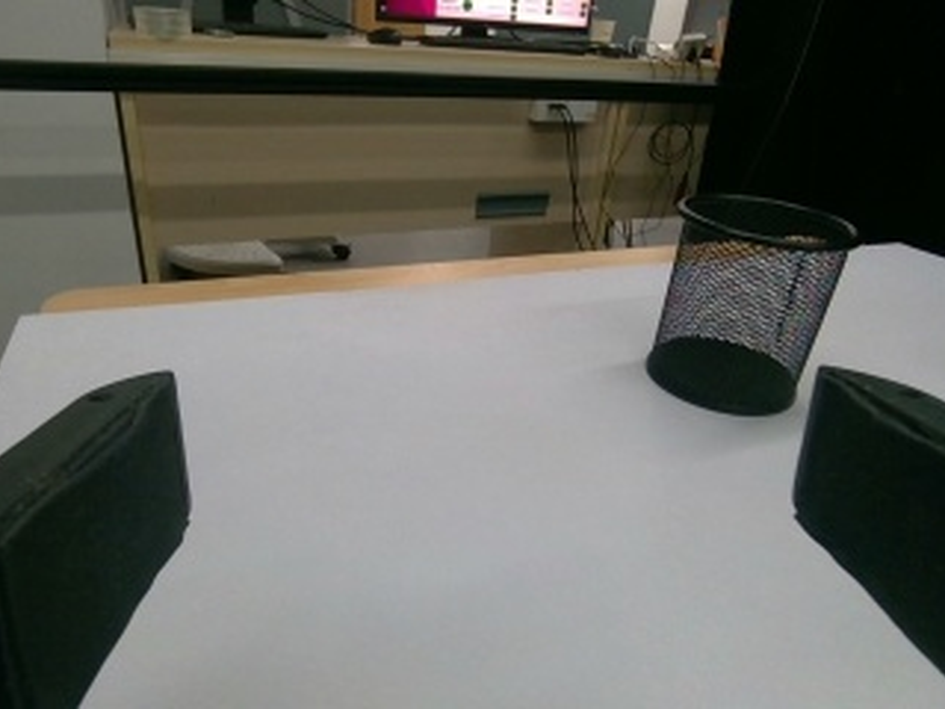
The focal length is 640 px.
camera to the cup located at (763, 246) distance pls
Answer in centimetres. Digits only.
29.9
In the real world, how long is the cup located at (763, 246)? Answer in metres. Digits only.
0.125
